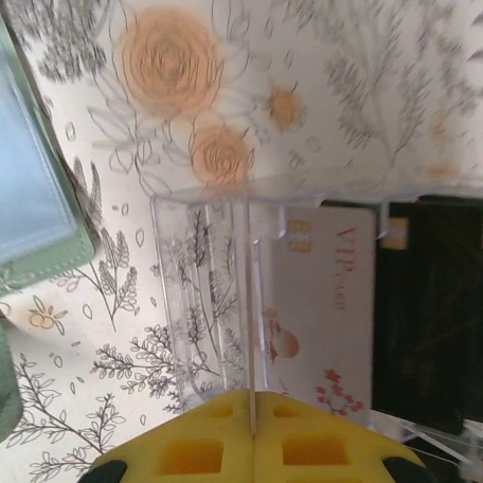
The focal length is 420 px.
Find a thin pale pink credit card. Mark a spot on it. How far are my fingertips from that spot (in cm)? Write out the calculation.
Where the fingertips would meet: pixel (253, 411), depth: about 9.3 cm
Thin pale pink credit card: pixel (316, 272), depth: about 14.4 cm
Ahead = object depth - fingertip depth = 14.4 - 9.3 = 5.1 cm
Right of the fingertips: about 2.3 cm
Down from the fingertips: about -2.9 cm
Straight-line distance = sqrt(ahead^2 + right^2 + down^2) = sqrt(5.1^2 + 2.3^2 + (-2.9)^2) = 6.3 cm
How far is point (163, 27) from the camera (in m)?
0.156
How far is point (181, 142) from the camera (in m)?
0.170
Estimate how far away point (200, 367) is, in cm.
20.0
